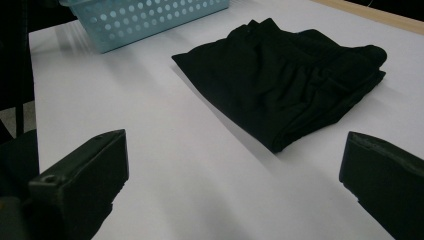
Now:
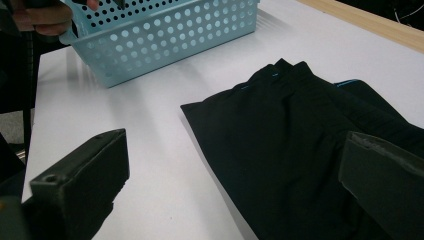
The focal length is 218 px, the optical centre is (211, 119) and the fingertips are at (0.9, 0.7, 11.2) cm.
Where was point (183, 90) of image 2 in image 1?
[172, 49]
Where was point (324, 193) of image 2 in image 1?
[288, 93]
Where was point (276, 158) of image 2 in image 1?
[252, 81]
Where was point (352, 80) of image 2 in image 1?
[308, 30]
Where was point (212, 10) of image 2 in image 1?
out of view
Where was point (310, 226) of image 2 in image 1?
[278, 109]
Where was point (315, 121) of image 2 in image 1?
[280, 56]
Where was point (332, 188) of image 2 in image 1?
[293, 89]
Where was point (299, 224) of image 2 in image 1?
[271, 110]
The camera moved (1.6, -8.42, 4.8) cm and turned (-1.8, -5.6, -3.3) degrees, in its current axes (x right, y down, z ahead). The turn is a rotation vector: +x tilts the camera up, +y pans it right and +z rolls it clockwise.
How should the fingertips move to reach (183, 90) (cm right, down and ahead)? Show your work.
In image 1: (172, 49)
Lens distortion: small
Without the rotation = (172, 49) rotated by (1.8, 5.6, 3.3) degrees = (198, 41)
Shift in y = 41 - 90 = -49 px
Pixels from centre = 41 - 119 = -78 px
Depth = (focal length * move down - pixels from centre * move ahead) / shift = (218 * (-8.42) - (-78) * 4.8) / (-49) = (-1835.56 - (-374.4)) / (-49) = -1461.16 / (-49) = 29.8 cm
Right of the camera = (x - centre x) * depth / focal length = (183 - 211) * 29.8 / 218 = -3.8 cm
Down from the camera = (y - centre y) * depth / focal length = (90 - 119) * 29.8 / 218 = -4.0 cm
From the fingertips = (right, down, depth) - fingertips = (-3.8, -4.0, 29.8) - (0.9, 0.7, 11.2) = (-4.7, -4.7, 18.6) cm
Between the fingers? no
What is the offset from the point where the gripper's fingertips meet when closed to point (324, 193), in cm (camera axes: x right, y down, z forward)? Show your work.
In image 1: (288, 93)
Lens distortion: small
Without the rotation = (288, 93) rotated by (1.8, 5.6, 3.3) degrees = (315, 90)
Shift in y = 90 - 193 = -103 px
Pixels from centre = 90 - 119 = -29 px
Depth = (focal length * move down - pixels from centre * move ahead) / shift = (218 * (-8.42) - (-29) * 4.8) / (-103) = (-1835.56 - (-139.2)) / (-103) = -1696.36 / (-103) = 16.5 cm
Right of the camera = (x - centre x) * depth / focal length = (324 - 211) * 16.5 / 218 = 8.6 cm
Down from the camera = (y - centre y) * depth / focal length = (193 - 119) * 16.5 / 218 = 5.6 cm
From the fingertips = (right, down, depth) - fingertips = (8.6, 5.6, 16.5) - (0.9, 0.7, 11.2) = (7.7, 4.9, 5.3) cm
Between the fingers? no
